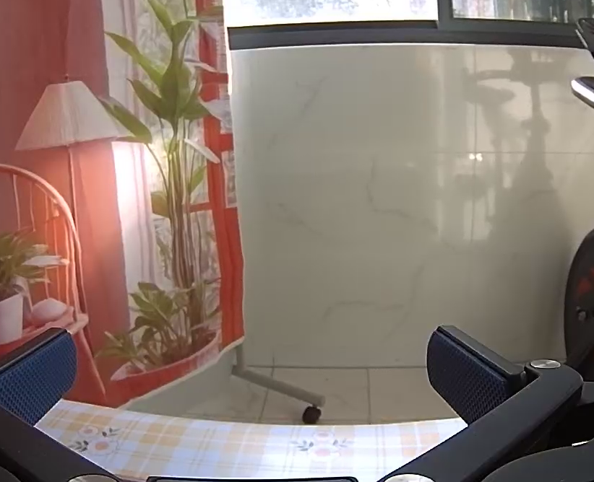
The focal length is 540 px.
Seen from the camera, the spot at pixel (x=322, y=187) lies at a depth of 1.52 metres.
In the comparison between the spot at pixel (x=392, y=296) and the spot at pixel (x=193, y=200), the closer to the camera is the spot at pixel (x=193, y=200).
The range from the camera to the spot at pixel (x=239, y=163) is 1.50 metres.
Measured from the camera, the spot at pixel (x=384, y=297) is 1.60 metres away.
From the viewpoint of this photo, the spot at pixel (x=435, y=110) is 1.44 metres away.
